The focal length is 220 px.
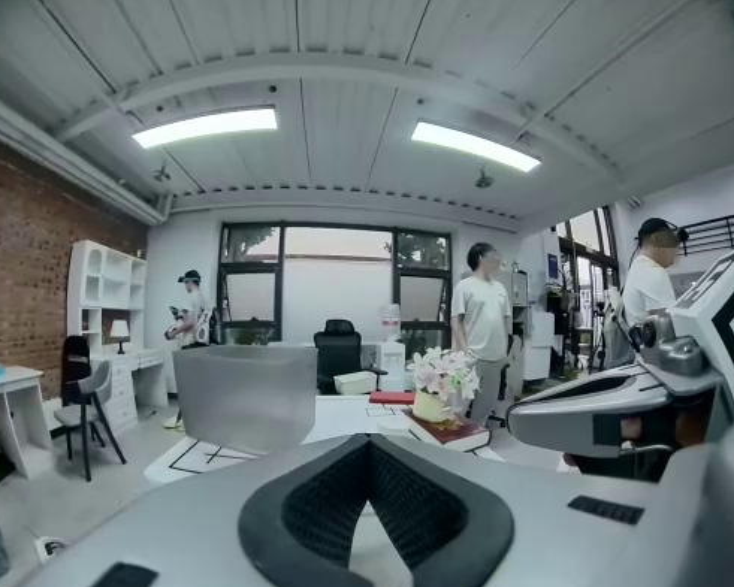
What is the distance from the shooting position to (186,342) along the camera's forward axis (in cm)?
206.5

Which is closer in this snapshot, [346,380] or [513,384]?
[346,380]

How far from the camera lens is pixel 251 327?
3025 millimetres

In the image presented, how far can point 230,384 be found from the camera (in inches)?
16.45

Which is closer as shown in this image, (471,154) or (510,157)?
(510,157)

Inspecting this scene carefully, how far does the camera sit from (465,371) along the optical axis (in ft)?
1.77

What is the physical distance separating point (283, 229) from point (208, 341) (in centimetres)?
186.7

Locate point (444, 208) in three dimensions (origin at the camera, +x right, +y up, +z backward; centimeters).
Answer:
(116.1, 130.4, -328.5)

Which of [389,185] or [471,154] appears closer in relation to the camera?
[471,154]

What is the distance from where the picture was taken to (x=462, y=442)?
44.1cm

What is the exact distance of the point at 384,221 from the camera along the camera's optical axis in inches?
132.54

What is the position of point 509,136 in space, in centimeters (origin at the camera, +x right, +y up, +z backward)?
(132.4, 152.7, -177.2)

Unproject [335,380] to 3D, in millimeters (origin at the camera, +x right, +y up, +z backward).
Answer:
(-294, -804, -1989)

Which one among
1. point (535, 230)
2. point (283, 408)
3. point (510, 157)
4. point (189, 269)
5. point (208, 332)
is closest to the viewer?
point (283, 408)

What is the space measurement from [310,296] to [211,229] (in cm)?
169.2

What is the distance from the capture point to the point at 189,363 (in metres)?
0.44

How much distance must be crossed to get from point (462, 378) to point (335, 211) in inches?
117.12

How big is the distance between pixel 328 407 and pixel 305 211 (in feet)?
9.39

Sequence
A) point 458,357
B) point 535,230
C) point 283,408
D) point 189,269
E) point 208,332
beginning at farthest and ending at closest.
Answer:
point 535,230
point 189,269
point 208,332
point 458,357
point 283,408

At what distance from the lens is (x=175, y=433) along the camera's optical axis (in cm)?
149.9

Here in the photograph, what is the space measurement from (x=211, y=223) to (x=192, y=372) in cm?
314.4

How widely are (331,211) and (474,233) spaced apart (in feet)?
7.38

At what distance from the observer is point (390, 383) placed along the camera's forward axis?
2.51 m
